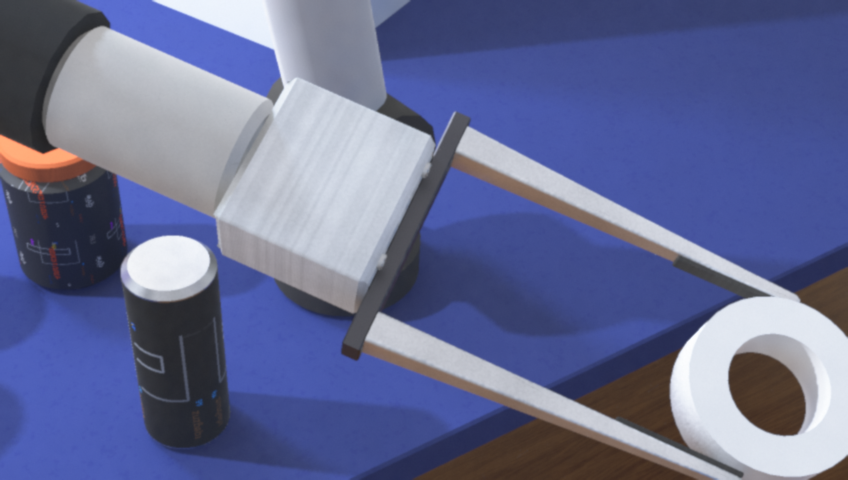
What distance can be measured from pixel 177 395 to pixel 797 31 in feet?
2.350

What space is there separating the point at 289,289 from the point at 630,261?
9.86 inches

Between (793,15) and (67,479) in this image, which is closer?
(67,479)

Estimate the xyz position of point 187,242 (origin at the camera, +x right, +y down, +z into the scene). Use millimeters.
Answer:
(-134, 1, 705)

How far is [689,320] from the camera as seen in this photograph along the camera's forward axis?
87.0 centimetres

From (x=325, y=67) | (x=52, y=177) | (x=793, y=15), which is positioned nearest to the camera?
(x=325, y=67)

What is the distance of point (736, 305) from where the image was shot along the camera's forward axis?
0.384 m

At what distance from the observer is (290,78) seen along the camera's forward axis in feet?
2.449

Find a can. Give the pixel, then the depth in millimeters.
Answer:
[177, 340], 696 millimeters

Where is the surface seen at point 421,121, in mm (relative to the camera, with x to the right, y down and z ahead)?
(-2, -75, 788)

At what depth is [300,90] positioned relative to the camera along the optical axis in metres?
0.390

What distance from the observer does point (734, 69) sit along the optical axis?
1109 millimetres

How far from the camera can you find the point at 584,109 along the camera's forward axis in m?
1.052

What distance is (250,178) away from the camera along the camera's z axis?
377mm

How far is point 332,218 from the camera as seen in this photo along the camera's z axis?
1.229 feet

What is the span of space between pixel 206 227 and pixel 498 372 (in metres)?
0.578

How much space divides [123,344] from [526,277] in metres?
0.284

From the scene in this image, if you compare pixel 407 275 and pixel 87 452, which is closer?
pixel 87 452
